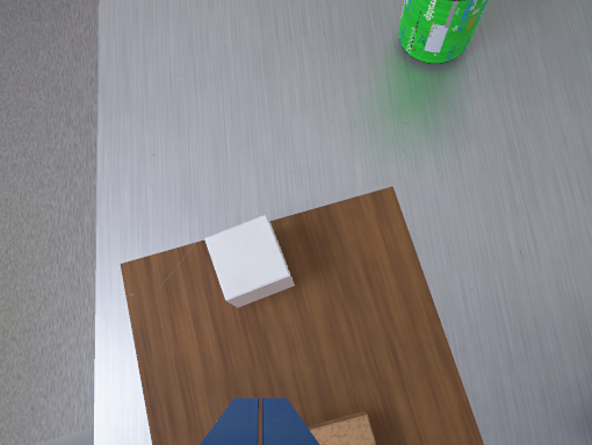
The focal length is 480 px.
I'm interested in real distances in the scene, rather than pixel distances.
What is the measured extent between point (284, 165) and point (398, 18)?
0.148m

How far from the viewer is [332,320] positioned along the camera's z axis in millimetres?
321

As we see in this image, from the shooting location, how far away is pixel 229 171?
357mm

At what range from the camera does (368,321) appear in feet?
1.049

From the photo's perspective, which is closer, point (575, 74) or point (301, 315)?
point (301, 315)

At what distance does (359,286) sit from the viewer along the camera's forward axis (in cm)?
32.7

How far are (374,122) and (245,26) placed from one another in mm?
133

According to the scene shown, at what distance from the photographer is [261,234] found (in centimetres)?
29.7

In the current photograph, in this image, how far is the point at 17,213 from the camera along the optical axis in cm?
126.5

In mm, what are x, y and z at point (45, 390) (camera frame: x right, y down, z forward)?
(-609, 410, 1130)

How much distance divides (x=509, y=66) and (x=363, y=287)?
19.5 cm

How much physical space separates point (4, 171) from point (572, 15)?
1376mm

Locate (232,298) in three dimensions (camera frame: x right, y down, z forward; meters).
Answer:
(-0.038, 0.046, 0.288)

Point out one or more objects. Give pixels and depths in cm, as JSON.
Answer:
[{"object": "cube", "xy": [248, 262], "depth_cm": 29.3}, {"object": "can", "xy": [445, 6], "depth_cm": 30.9}]

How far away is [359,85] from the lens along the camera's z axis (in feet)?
1.211

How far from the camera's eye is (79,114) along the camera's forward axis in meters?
1.336
